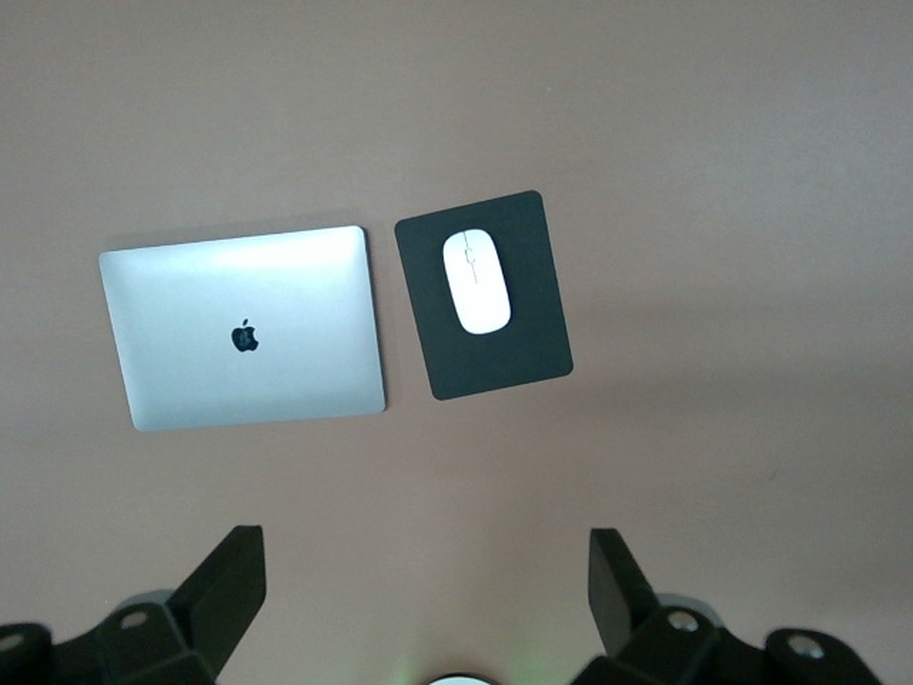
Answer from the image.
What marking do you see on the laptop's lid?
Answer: A dark apple logo
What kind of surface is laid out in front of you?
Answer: A plain, smooth beige-brown surface
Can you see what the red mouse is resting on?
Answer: The mouse is white, not red, and it's resting on a dark mouse pad.
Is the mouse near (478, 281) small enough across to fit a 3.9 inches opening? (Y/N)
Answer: Y
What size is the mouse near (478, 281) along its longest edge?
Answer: 4.5 inches
